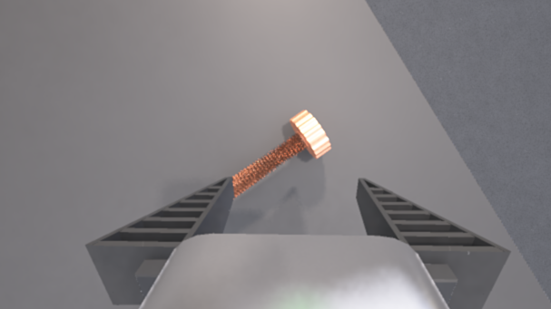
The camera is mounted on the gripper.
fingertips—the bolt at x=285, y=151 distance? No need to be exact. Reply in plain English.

Measured from the fingertips, the bolt at x=285, y=151 is 7 cm away.

